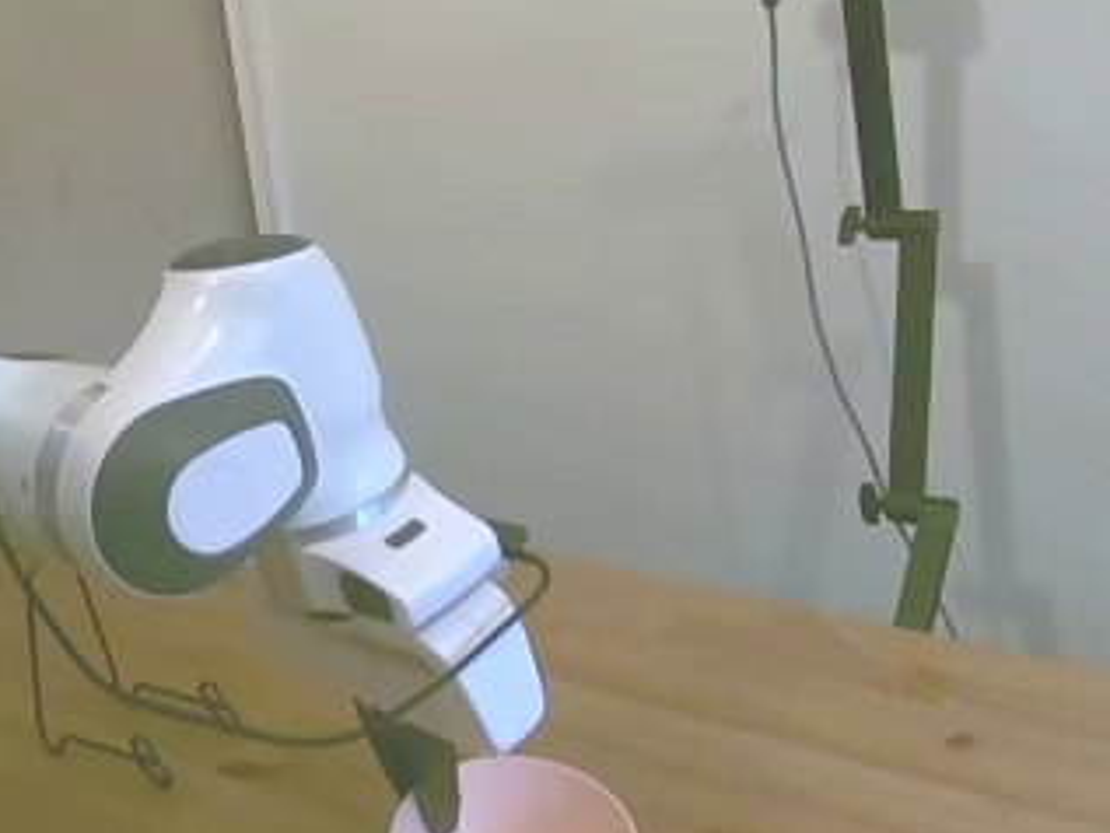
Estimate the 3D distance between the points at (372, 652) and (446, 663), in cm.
7.3
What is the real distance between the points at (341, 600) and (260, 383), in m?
0.118
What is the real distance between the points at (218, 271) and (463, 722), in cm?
23.8
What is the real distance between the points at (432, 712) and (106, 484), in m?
0.210
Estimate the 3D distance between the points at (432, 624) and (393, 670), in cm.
6.1
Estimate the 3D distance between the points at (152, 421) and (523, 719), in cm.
22.4
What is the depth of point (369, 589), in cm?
62.0
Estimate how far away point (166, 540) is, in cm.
55.8
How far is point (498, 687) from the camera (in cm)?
62.2
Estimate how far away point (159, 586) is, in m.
0.570
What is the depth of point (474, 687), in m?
0.615
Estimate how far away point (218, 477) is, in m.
0.569
